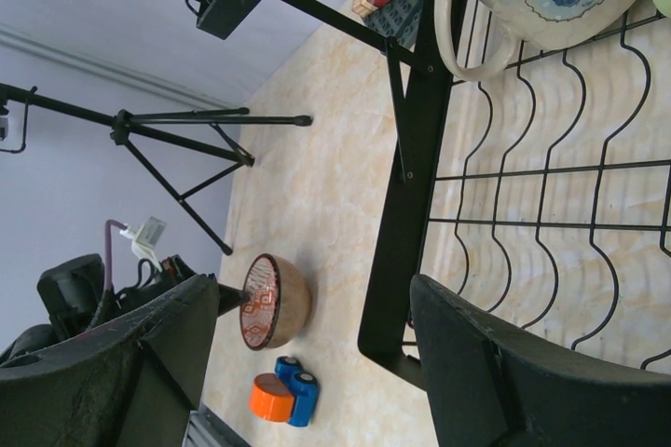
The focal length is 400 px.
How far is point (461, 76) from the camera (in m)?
0.301
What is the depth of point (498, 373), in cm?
7.7
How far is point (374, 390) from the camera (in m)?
0.416
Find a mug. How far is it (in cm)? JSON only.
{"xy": [553, 23], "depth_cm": 25.8}
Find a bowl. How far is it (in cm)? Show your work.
Pixel: (276, 307)
Edge pixels: (269, 347), (283, 259)
Apparent size = sqrt((283 - 269)^2 + (347 - 259)^2) = 89 px
Real size ≈ 11.2 cm
Depth = focal length * real size / apparent size = 400 * 11.2 / 89 = 50.3 cm
